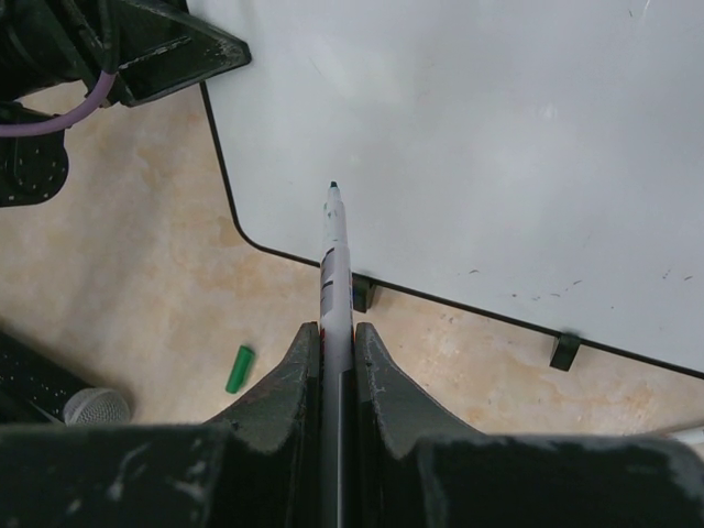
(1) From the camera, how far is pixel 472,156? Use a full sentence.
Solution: The distance between the lens and pixel 472,156 is 0.265 meters.
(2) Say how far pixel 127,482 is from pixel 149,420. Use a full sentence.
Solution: In the real scene, pixel 127,482 and pixel 149,420 are separated by 0.470 meters, point to point.
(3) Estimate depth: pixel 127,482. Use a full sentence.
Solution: From where the picture was taken, pixel 127,482 is about 0.031 meters away.
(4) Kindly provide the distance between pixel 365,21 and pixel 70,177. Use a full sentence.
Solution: Measured point to point, pixel 365,21 and pixel 70,177 are 0.404 meters apart.
